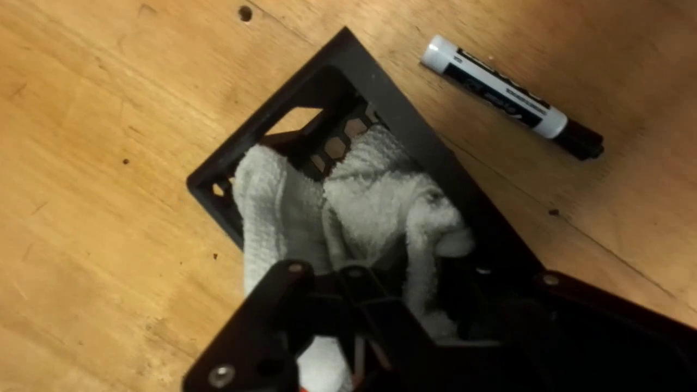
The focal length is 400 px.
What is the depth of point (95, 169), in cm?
29.0
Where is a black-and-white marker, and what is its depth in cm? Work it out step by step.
Location: (446, 59)
Edge pixels: (427, 47), (600, 154)
Span in pixels = sqrt((600 - 427)^2 + (154 - 47)^2) = 203 px
Actual span ≈ 11.9 cm
Distance from the camera = focal length * actual span / span in pixels = 400 * 11.9 / 203 = 23.4 cm
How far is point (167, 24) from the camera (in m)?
0.263
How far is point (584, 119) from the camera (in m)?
0.243
